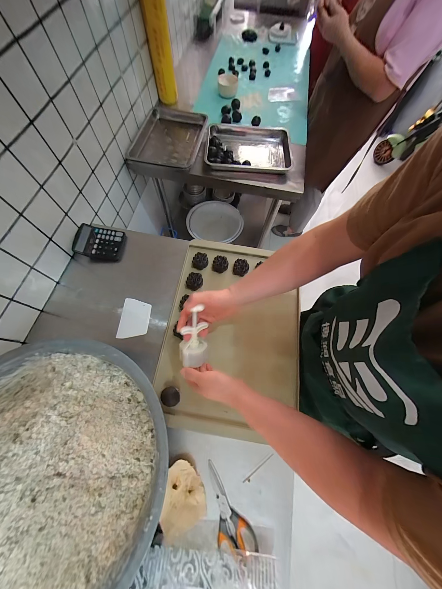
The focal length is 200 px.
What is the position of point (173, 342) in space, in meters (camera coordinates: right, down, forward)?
(-0.144, 0.145, 0.602)

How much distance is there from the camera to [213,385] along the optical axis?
393 mm

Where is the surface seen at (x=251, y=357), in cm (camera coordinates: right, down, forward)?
(8.8, 18.2, 58.0)

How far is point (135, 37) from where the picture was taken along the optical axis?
0.821m

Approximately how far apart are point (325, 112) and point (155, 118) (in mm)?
700

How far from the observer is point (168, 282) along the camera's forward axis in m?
0.700

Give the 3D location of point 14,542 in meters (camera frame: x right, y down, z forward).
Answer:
(-0.373, 0.448, 0.361)

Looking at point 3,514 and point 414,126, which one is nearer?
point 3,514

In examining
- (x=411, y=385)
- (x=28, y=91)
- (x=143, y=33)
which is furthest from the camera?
(x=143, y=33)

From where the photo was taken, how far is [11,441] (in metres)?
0.418

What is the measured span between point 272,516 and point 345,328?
47.3cm

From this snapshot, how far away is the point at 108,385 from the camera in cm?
46.6

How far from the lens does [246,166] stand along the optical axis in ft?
2.621

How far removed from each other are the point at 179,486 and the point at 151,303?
491mm

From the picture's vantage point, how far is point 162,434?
0.409 meters

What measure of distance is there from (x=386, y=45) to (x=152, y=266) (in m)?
1.005

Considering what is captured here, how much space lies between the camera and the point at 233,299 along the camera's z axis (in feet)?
1.534

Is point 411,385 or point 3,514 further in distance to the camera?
point 3,514

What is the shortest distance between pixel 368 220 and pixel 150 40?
1260mm

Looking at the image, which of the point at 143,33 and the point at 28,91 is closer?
the point at 28,91

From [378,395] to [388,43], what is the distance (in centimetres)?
101.3

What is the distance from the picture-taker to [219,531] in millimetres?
427

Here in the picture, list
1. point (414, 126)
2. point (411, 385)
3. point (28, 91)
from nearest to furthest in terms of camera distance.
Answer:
1. point (411, 385)
2. point (28, 91)
3. point (414, 126)
